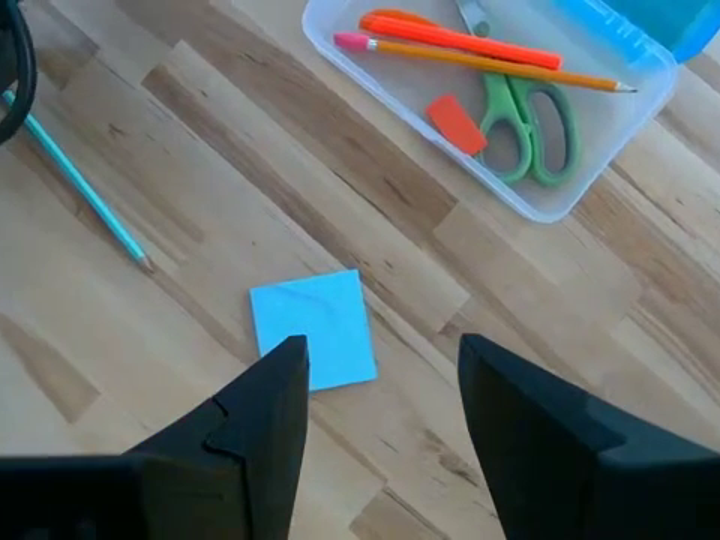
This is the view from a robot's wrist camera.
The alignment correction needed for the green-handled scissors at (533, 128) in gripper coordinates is 0.12 m right and 0.03 m up.
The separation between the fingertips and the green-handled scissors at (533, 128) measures 0.27 m.
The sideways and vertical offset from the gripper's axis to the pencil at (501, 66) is 0.10 m right and 0.07 m up.
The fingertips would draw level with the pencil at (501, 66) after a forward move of 0.26 m.
